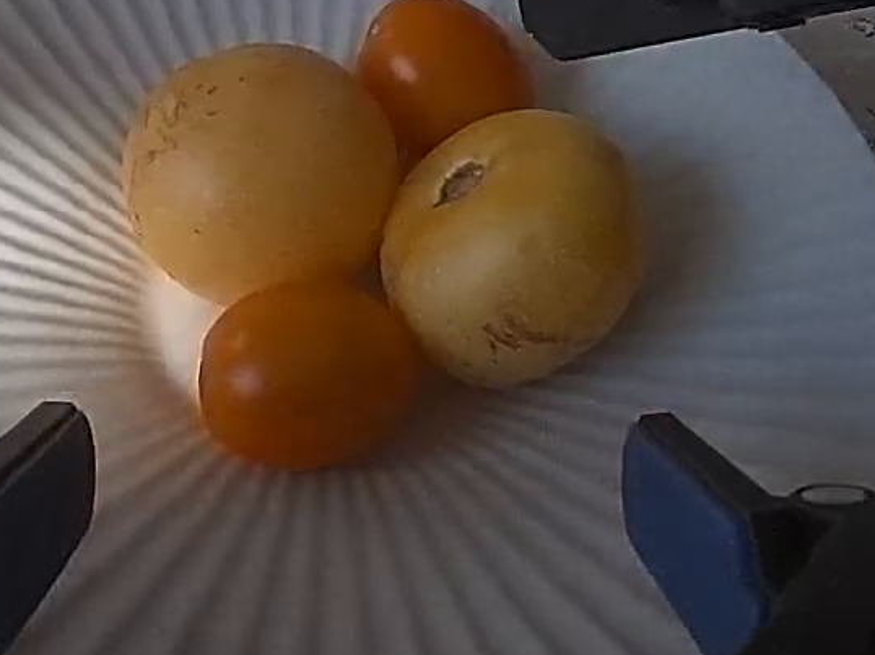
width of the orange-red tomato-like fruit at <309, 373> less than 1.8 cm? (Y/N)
N
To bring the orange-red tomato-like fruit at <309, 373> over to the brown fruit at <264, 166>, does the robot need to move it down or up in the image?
up
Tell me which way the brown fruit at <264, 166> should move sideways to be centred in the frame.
right
